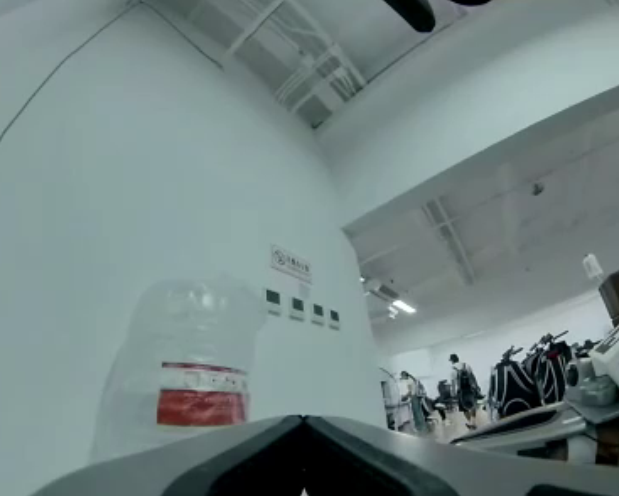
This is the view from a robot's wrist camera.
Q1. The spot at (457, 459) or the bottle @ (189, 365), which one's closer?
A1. the spot at (457, 459)

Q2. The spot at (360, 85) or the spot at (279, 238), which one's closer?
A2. the spot at (279, 238)

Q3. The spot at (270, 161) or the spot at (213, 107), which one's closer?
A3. the spot at (213, 107)

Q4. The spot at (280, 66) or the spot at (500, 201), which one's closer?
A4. the spot at (280, 66)

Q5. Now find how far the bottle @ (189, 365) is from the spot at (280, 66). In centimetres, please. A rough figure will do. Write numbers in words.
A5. two hundred forty-three centimetres

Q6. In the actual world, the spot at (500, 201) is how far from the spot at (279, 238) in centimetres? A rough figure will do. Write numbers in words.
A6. three hundred seventy-one centimetres

